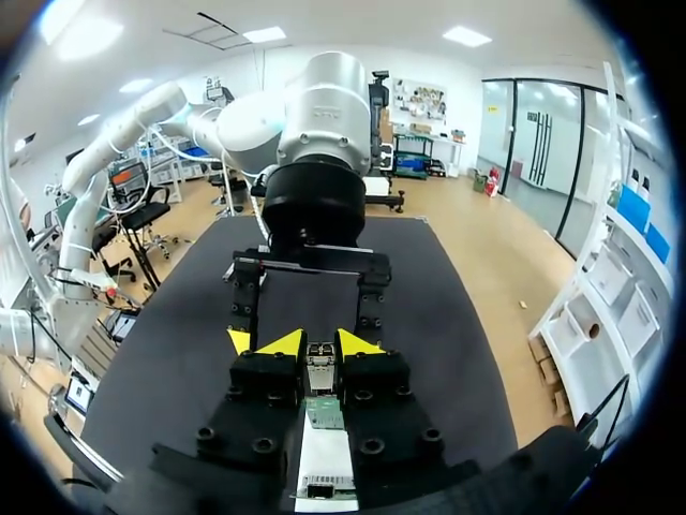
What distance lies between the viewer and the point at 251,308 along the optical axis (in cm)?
17.5

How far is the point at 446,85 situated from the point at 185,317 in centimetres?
453.8

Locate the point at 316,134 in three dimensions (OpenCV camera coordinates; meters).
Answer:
(-0.010, -0.098, 0.175)

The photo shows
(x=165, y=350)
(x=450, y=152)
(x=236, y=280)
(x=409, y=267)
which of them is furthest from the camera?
(x=450, y=152)

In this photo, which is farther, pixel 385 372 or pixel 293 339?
pixel 293 339

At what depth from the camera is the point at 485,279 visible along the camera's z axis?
1.462 metres

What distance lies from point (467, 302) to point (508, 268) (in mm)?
1762

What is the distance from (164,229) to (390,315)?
2.908 metres

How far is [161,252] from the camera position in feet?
6.142

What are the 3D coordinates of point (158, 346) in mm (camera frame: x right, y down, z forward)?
(-304, 172, 291)

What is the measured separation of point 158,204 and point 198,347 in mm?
2028

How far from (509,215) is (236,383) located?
3.549 m

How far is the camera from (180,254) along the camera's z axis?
1.839m

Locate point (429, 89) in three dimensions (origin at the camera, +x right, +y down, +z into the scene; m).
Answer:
(1.727, -2.746, 2.875)

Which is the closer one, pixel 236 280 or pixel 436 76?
pixel 236 280

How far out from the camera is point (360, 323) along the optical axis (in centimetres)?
17.8

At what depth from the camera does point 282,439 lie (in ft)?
0.150

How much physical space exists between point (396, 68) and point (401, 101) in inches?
24.36

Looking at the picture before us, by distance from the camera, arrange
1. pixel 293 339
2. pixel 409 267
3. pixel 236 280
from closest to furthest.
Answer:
pixel 293 339, pixel 236 280, pixel 409 267

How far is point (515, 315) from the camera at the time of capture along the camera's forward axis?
3.703ft

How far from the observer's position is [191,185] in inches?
145.09

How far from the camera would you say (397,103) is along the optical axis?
307.0 centimetres

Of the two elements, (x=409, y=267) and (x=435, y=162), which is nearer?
(x=409, y=267)
